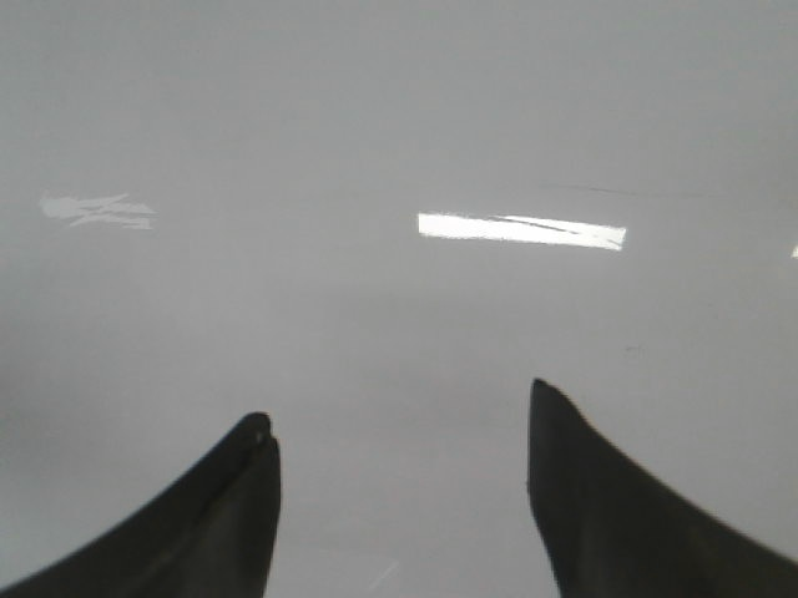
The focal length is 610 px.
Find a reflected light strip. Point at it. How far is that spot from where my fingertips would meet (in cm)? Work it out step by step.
Where the fingertips would meet: at (410, 453), depth ≈ 11.7 cm
Reflected light strip: at (521, 231), depth ≈ 39.1 cm
Forward = object depth - fingertip depth = 39.1 - 11.7 = 27.4 cm
Right of the fingertips ≈ 7.8 cm
Down from the fingertips ≈ -6.6 cm
Distance = √(forward² + right² + down²) = √(27.4² + 7.8² + (-6.6)²) = 29.2 cm
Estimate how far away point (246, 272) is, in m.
0.415
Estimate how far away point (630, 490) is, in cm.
8.2
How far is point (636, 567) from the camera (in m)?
0.071
